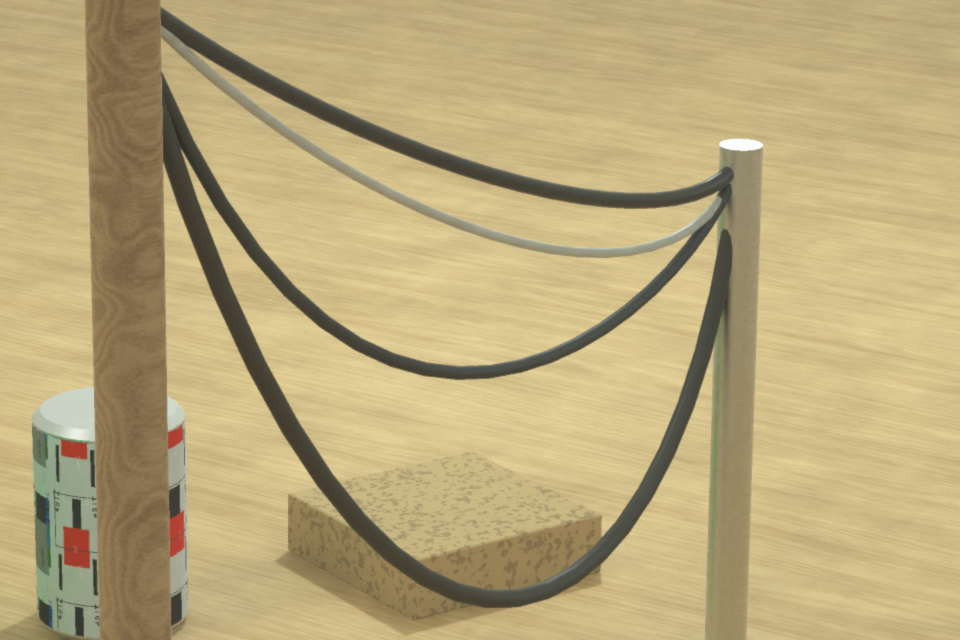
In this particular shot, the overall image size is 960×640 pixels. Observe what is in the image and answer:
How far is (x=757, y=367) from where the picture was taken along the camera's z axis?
2201 mm

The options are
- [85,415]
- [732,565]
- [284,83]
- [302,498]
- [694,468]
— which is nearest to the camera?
[284,83]

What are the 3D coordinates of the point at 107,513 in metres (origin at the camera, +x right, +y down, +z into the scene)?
(-0.128, 0.066, 1.264)

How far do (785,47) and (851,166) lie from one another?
365 mm

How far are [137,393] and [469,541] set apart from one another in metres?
0.60

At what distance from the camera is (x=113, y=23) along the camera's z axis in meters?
1.21

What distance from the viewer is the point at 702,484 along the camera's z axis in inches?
79.03

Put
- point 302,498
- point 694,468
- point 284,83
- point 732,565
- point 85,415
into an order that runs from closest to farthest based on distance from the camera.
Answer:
point 284,83 → point 732,565 → point 85,415 → point 302,498 → point 694,468

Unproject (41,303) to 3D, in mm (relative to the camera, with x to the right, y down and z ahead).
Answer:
(-275, -10, 2309)

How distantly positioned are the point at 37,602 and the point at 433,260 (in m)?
0.65

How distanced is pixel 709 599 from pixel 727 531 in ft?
0.11

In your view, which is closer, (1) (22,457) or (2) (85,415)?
(2) (85,415)

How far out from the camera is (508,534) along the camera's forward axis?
6.046 feet

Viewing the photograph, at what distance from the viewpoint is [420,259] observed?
7.900 feet

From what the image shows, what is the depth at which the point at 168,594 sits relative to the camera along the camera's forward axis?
128.0 centimetres

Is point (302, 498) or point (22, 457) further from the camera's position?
point (22, 457)

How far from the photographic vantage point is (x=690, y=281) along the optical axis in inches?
93.18

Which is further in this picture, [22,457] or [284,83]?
[22,457]

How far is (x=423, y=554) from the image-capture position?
181.6 cm

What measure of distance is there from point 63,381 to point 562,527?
1.391ft

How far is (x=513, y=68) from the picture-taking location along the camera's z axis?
2909 millimetres

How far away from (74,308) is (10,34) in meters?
0.75

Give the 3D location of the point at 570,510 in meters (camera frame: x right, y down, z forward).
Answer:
(0.046, 0.097, 1.876)
